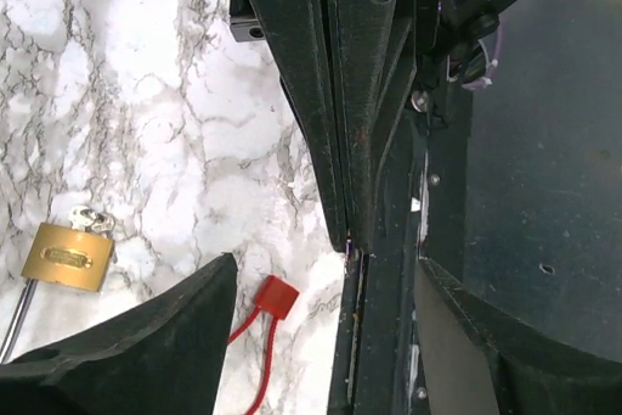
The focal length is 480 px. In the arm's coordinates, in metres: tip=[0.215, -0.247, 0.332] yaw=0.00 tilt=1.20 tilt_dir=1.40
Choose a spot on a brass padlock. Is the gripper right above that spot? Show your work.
Brass padlock: pixel (68, 257)
Where the gripper would land: (199, 325)
Error right in the picture ≈ -0.108 m
Error up in the picture ≈ 0.049 m
Picture right, in the arm's axes = (cos(yaw), sin(yaw)) = (cos(0.00), sin(0.00)) = (1.000, 0.000)
Picture up, in the arm's axes = (-sin(yaw), cos(yaw)) = (0.000, 1.000)
Move = error right * picture right + error up * picture up = -0.108 * (1.000, 0.000) + 0.049 * (0.000, 1.000) = (-0.108, 0.049) m
New position = tip + move = (0.215, -0.247) + (-0.108, 0.049) = (0.107, -0.198) m
Distance to move = sqrt((-0.108)^2 + 0.049^2) = 0.119 m
Lined up (within 0.02 m)? 0.119 >= 0.02, so no
